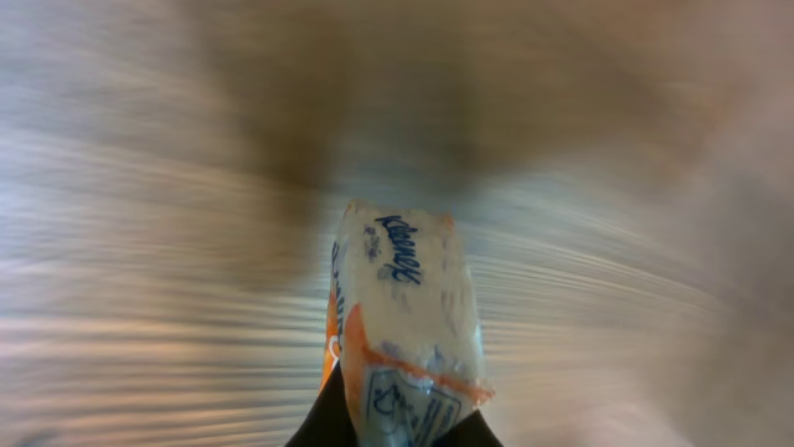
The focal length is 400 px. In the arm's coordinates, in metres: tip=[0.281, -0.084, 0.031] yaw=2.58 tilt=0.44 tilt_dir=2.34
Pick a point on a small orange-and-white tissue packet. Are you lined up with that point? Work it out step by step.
Small orange-and-white tissue packet: pixel (403, 309)
Going straight down, the gripper lands at: (336, 259)
Offset right in the image ≈ -0.003 m
Offset up in the image ≈ 0.029 m, ignoring height (the point only appears below the landing spot because of the viewpoint)
Image right, in the arm's axes = (cos(yaw), sin(yaw)) = (cos(2.58), sin(2.58)) = (-0.846, 0.533)
Image up, in the arm's axes = (-sin(yaw), cos(yaw)) = (-0.533, -0.846)
Move = offset right × image right + offset up × image up = -0.003 × (-0.846, 0.533) + 0.029 × (-0.533, -0.846) = (-0.013, -0.026) m
Target = tip + move = (0.281, -0.084) + (-0.013, -0.026) = (0.268, -0.110) m
Distance to move = √((-0.013)² + (-0.026)²) = 0.029 m
Lined up (within 0.02 m)? 0.029 ≥ 0.02, so no
